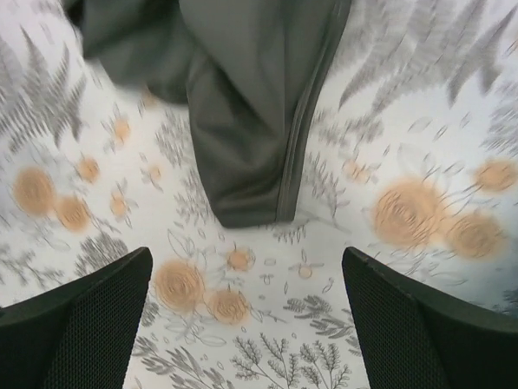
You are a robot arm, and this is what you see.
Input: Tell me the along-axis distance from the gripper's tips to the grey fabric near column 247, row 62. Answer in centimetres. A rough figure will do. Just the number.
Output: 9
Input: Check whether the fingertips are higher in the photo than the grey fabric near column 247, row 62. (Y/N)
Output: N
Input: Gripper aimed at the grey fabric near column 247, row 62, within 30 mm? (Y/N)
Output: N
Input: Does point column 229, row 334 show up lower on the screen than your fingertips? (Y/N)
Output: Y
